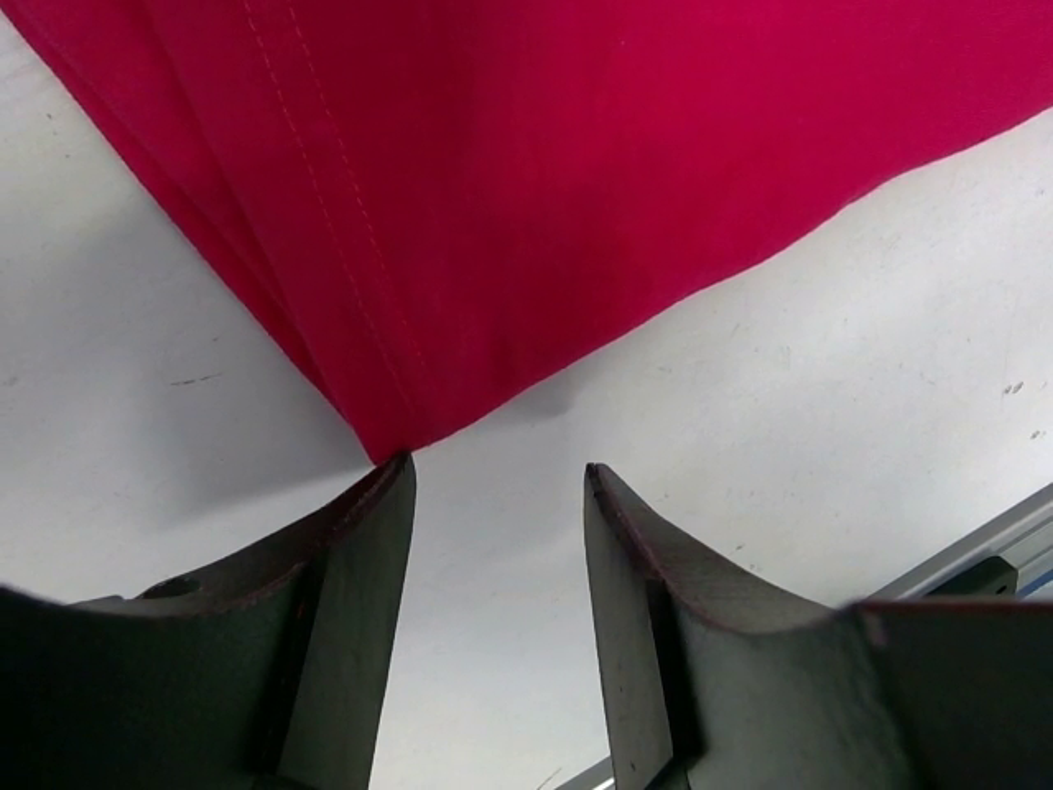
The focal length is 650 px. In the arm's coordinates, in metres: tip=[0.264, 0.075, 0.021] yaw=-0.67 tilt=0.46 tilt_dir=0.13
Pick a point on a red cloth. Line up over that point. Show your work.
Red cloth: pixel (448, 193)
Spot straight below the gripper: (479, 434)
Error right in the image ≈ -0.006 m
Error up in the image ≈ 0.062 m
Image right, in the arm's axes = (cos(yaw), sin(yaw)) = (cos(-0.67), sin(-0.67)) = (0.784, -0.621)
Image up, in the arm's axes = (-sin(yaw), cos(yaw)) = (0.621, 0.784)
Move = error right · image right + error up · image up = -0.006 · (0.784, -0.621) + 0.062 · (0.621, 0.784) = (0.034, 0.052) m
Target = tip + move = (0.264, 0.075) + (0.034, 0.052) = (0.298, 0.127) m
Length of the move = √(0.034² + 0.052²) = 0.062 m
Lined up before moving (within 0.02 m)? 0.062 ≥ 0.02, so no
